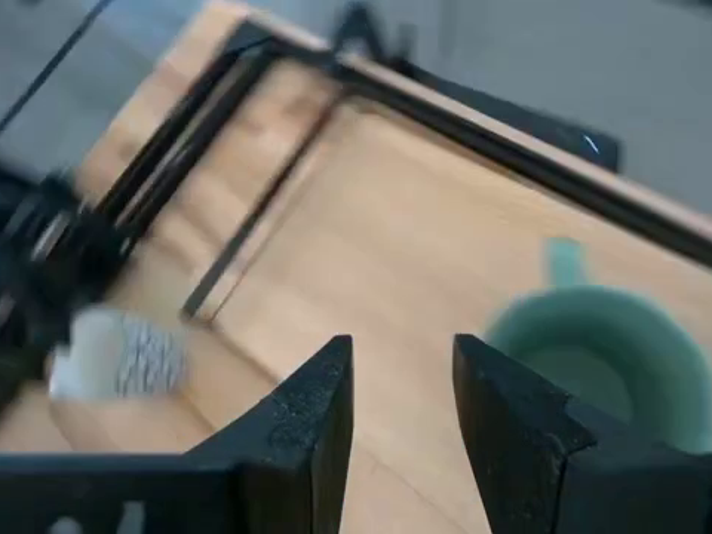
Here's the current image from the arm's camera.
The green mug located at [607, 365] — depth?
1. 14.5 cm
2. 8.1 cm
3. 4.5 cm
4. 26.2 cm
4
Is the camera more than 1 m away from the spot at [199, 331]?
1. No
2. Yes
1
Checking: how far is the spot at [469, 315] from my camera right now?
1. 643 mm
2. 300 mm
2
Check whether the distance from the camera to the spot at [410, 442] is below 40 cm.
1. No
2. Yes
2
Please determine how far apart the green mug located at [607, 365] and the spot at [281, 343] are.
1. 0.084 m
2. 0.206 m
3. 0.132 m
2
